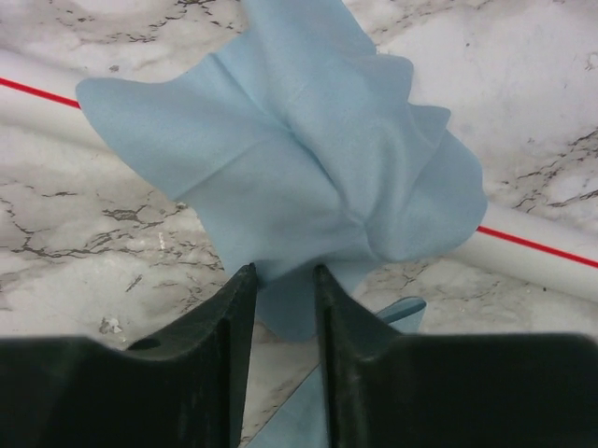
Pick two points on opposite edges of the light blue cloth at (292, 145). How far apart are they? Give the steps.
True size ≈ 10.3 cm
Edge pixels: (201, 219), (402, 58)
Size in pixels = √((402 − 201)² + (219 − 58)²) = 258 px
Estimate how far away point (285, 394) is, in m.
0.157
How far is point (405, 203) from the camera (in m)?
0.123
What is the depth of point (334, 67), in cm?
12.4
